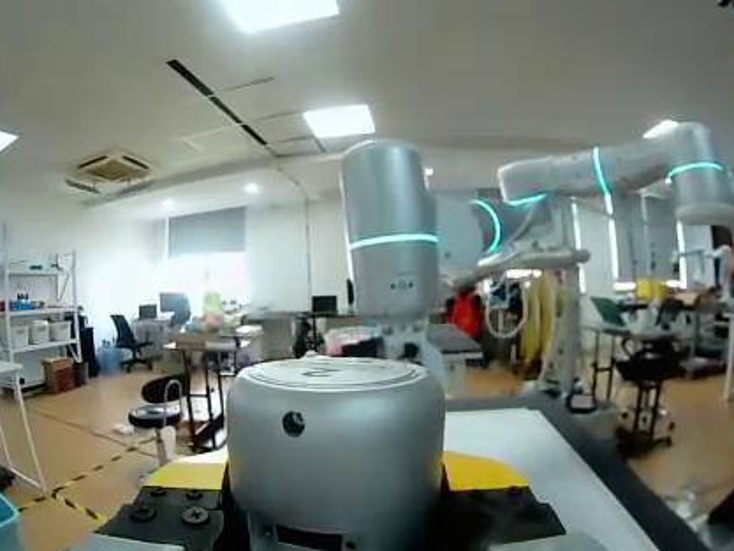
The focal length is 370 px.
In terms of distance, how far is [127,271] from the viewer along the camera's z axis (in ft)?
16.001

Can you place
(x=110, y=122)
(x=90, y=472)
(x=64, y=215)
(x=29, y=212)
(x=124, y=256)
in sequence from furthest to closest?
(x=124, y=256) > (x=64, y=215) > (x=29, y=212) > (x=110, y=122) > (x=90, y=472)

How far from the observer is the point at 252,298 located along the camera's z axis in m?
5.045

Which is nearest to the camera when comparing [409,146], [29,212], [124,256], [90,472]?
[409,146]

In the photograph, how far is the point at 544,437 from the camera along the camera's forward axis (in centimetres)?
56.0

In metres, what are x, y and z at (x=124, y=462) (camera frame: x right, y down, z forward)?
(-1.541, 1.184, 1.788)

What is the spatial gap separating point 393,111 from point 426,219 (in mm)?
3192

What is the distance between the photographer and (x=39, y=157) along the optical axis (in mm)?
2614

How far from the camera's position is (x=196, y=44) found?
186.2 centimetres

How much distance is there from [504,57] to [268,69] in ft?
5.597

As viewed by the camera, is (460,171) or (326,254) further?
(326,254)

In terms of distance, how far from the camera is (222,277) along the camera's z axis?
5102mm

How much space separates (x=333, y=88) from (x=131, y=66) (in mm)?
1581

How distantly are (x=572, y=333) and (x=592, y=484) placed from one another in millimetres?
2041

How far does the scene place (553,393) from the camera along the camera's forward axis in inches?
84.80

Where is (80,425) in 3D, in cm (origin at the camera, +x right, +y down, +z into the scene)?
(-237.3, 122.4, 223.1)

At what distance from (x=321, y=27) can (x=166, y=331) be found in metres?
4.411

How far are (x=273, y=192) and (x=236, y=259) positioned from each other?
109.1 cm

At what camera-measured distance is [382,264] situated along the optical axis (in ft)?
1.220

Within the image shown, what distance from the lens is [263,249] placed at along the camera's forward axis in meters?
5.080

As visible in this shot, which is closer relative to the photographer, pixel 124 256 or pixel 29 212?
pixel 29 212

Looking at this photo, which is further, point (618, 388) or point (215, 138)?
point (215, 138)

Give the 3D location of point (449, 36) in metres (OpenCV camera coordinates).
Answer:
(0.567, -1.585, 2.055)
